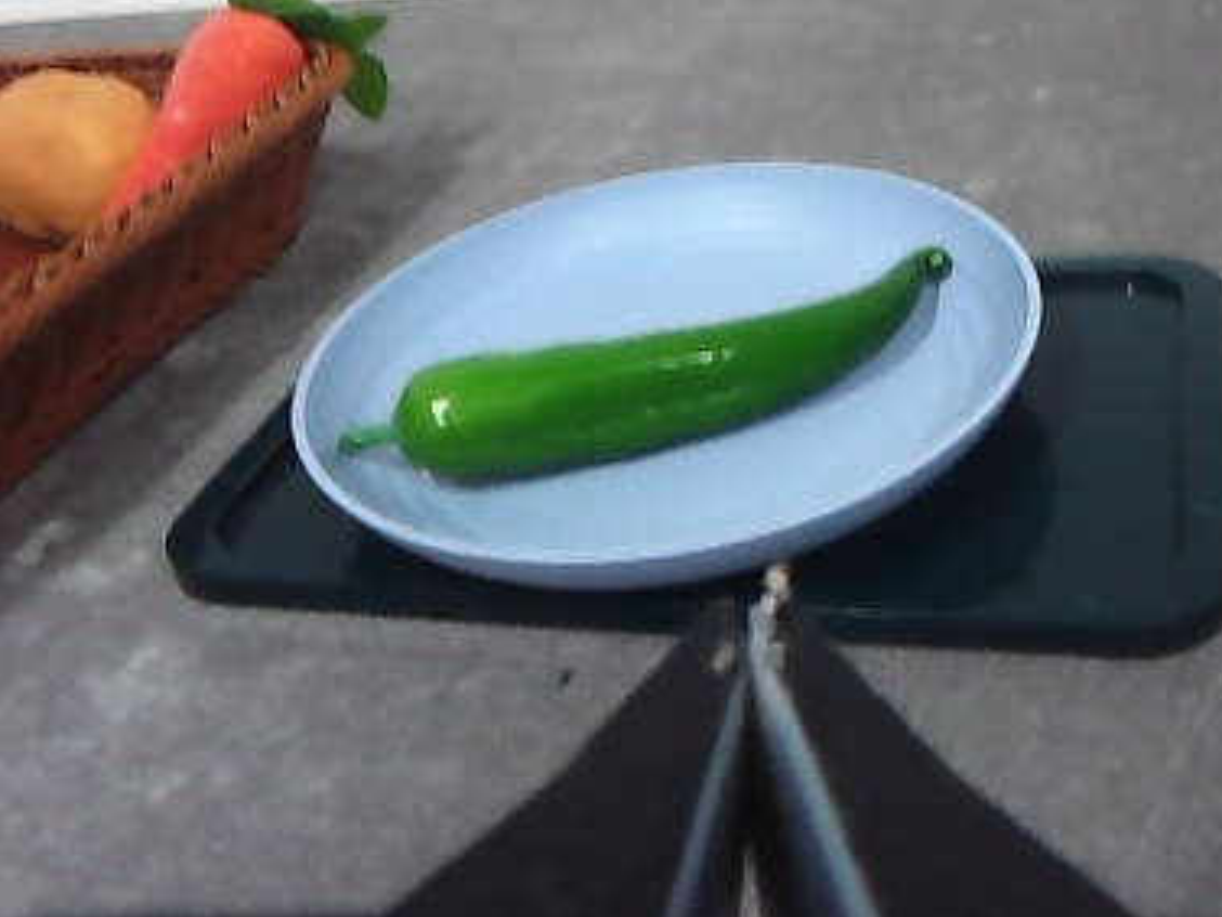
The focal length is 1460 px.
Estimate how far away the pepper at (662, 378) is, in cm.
39.2
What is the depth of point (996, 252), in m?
0.41
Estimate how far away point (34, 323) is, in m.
0.39
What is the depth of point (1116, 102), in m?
0.55
